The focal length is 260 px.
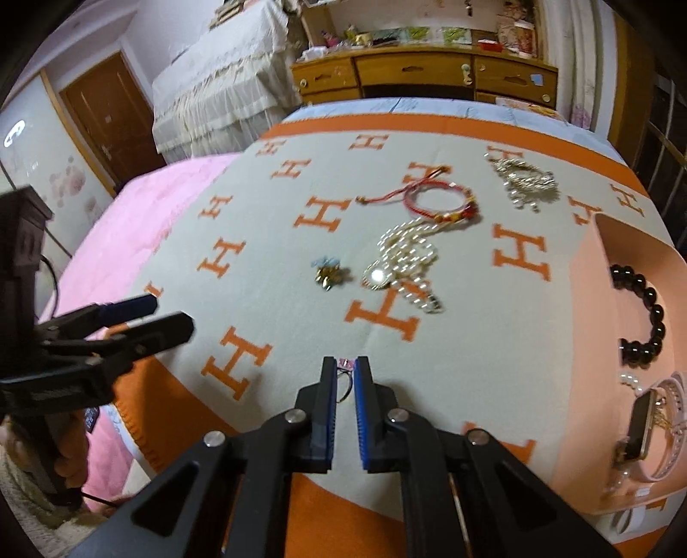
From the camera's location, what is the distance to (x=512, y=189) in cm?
19.3

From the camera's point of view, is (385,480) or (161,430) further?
(161,430)

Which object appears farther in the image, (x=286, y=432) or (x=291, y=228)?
(x=291, y=228)

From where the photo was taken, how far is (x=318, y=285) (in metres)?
0.187

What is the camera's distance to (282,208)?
254 millimetres

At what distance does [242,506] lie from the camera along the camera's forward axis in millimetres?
39

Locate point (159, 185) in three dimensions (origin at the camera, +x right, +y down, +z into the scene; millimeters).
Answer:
(-832, -497, 885)

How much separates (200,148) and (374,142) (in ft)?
5.774

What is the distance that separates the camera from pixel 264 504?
4.0 cm

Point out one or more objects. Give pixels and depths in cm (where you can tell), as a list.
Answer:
- watch (644, 425)
- black bead bracelet (644, 309)
- small flower brooch (330, 272): 18.3 cm
- pink tray (592, 326)
- red cord bracelet (442, 201)
- thin ring (343, 381)

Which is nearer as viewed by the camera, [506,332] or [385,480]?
[385,480]

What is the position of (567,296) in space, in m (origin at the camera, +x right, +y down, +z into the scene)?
(0.151, 0.000, 0.131)

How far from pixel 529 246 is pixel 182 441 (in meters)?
0.294

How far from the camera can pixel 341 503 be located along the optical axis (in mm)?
106

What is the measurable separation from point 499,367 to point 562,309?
6.4 cm

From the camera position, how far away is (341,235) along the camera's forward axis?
0.209 m

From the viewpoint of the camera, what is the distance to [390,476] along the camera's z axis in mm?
110

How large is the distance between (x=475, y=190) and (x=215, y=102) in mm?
1613
